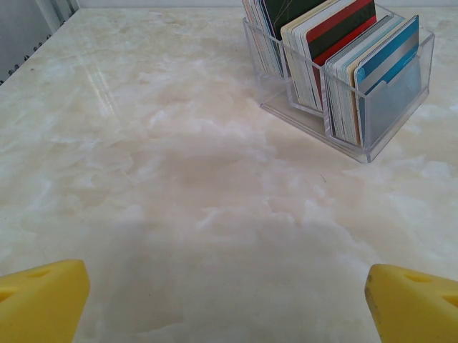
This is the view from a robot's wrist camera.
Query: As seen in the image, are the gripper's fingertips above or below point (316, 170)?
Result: below
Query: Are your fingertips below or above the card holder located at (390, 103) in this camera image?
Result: below
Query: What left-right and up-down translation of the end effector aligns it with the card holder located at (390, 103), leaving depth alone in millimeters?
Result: 113 mm right, 31 mm up
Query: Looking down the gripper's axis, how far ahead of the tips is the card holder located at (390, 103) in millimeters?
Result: 125 mm
